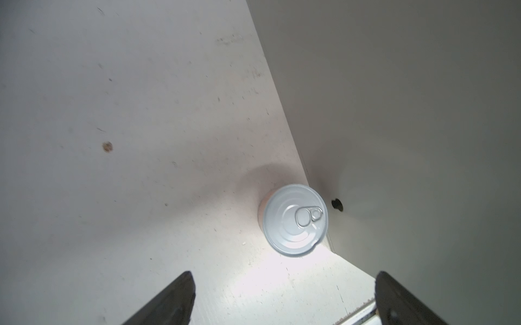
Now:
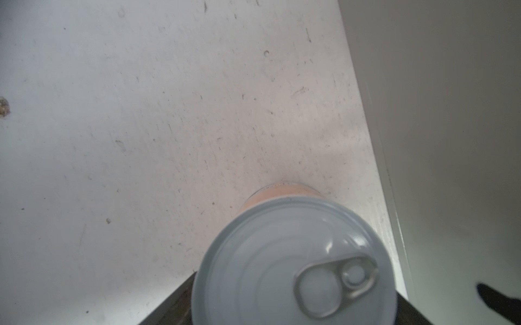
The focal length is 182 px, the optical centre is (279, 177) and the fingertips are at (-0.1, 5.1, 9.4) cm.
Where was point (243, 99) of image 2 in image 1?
[238, 140]
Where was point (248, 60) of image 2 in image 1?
[239, 122]
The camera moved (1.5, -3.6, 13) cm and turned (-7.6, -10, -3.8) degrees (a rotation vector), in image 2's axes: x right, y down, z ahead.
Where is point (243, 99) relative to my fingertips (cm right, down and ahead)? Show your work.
Match in image 1: (238, 140)
Lens distortion: small
Corrected for the turn = (238, 140) rotated by (7.6, 10, 3.8) degrees = (273, 113)
Disparity in x = 273 - 243 = 30 px
Pixels from centre = 273 - 279 = -6 px
Depth = (focal length * move right - pixels from centre * move ahead) / disparity = (182 * 1.5 - (-6) * 13) / 30 = (273 - (-78)) / 30 = 351 / 30 = 11.7 cm
Right of the camera: about -2.4 cm
Down from the camera: about -4.7 cm
Offset = (right, down, depth) - fingertips = (-2.4, -4.7, 11.7) - (-0.1, 5.1, 9.4) = (-2.3, -9.8, 2.3) cm
Would the fingertips close on that exact spot? no
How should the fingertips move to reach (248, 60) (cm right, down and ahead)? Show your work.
Match in image 1: (239, 122)
Lens distortion: small
Corrected for the turn = (239, 122) rotated by (7.6, 10, 3.8) degrees = (275, 94)
Disparity in y = 94 - 60 = 34 px
Pixels from centre = 94 - 177 = -83 px
Depth = (focal length * move down - pixels from centre * move ahead) / disparity = (182 * (-3.6) - (-83) * 13) / 34 = (-655.2 - (-1079)) / 34 = 423.8 / 34 = 12.5 cm
Right of the camera: about -2.2 cm
Down from the camera: about -7.6 cm
Offset = (right, down, depth) - fingertips = (-2.2, -7.6, 12.5) - (-0.1, 5.1, 9.4) = (-2.1, -12.7, 3.1) cm
Would the fingertips close on that exact spot? no
